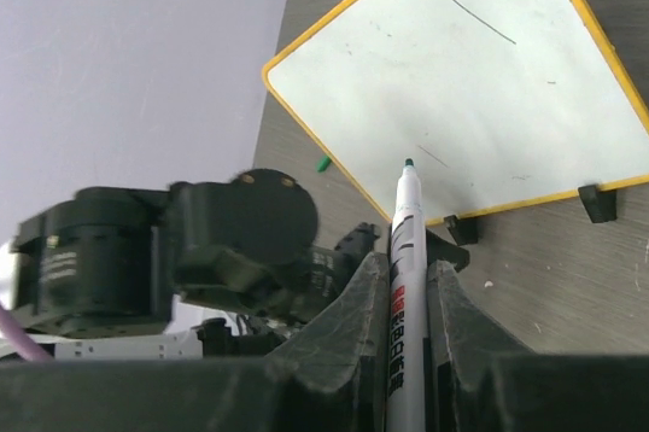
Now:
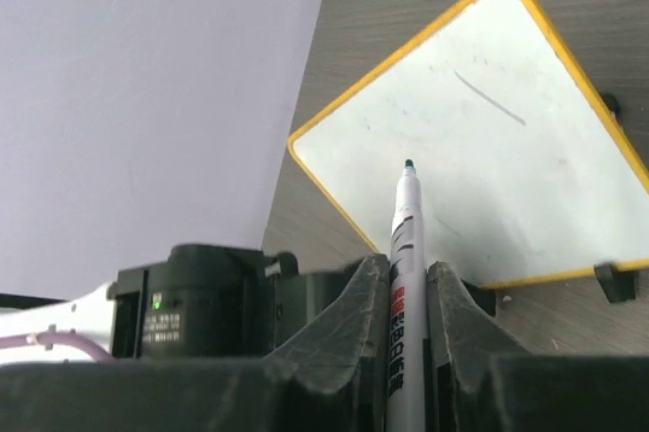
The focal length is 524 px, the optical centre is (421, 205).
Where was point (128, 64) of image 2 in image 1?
[88, 56]
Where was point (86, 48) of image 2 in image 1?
[41, 40]
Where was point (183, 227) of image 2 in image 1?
hidden
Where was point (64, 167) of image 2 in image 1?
[24, 165]
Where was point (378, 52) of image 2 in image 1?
hidden
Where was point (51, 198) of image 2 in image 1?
[11, 198]
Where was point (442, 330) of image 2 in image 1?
on the gripper
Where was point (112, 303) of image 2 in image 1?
moved
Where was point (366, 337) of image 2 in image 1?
on the gripper
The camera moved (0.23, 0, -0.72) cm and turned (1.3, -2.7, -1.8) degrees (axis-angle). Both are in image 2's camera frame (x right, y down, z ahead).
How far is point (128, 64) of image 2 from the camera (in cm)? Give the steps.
In image 1: (88, 56)
Lens distortion: small
With the camera's turn undone = (88, 56) rotated by (-1.3, 2.7, 1.8) degrees = (128, 63)
Parallax in y = 63 - 64 = -1 px, too small to triangulate
Depth by eye ~ 82.5 cm
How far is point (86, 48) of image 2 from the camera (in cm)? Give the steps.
In image 1: (41, 40)
Lens distortion: small
With the camera's turn undone = (41, 40) rotated by (-1.3, 2.7, 1.8) degrees = (85, 47)
Parallax in x = 85 - 86 = -1 px, too small to triangulate
Depth by eye ~ 78.9 cm
